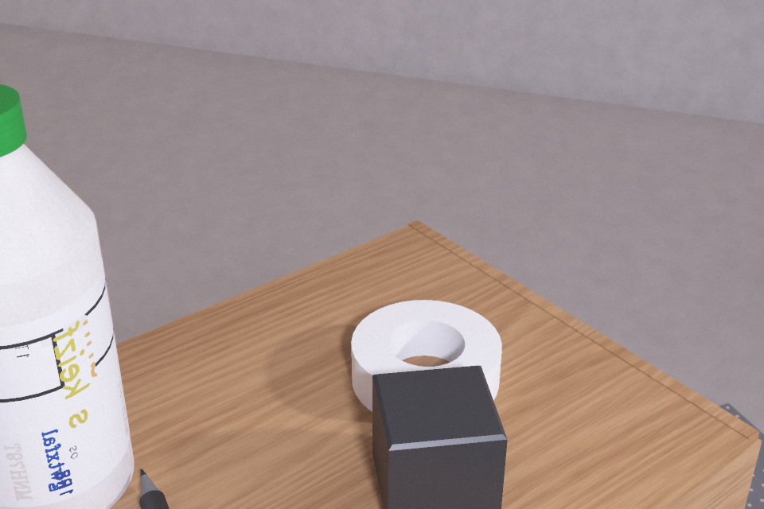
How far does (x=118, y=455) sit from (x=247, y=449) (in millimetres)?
52

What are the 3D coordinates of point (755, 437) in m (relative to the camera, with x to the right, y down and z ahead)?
(0.148, 0.072, 0.425)

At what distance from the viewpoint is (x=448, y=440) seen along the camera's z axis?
36.3cm

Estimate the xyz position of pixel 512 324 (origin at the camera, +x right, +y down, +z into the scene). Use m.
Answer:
(0.060, 0.032, 0.489)

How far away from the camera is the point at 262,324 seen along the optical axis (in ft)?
1.602

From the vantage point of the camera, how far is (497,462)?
37.0cm

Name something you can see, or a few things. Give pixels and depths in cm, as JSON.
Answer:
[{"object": "block", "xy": [438, 440], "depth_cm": 36.3}]

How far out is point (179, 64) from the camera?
12.693 feet

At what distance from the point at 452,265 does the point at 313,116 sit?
3.013 meters

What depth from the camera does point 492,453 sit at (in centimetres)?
36.8

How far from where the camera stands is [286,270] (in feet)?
8.933

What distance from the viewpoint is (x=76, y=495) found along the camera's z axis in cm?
37.6

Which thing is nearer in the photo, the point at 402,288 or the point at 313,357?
the point at 313,357

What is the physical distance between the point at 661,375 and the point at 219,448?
7.40 inches

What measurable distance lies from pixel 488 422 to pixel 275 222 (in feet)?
8.458

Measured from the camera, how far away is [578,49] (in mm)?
3536

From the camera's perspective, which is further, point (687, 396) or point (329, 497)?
point (687, 396)
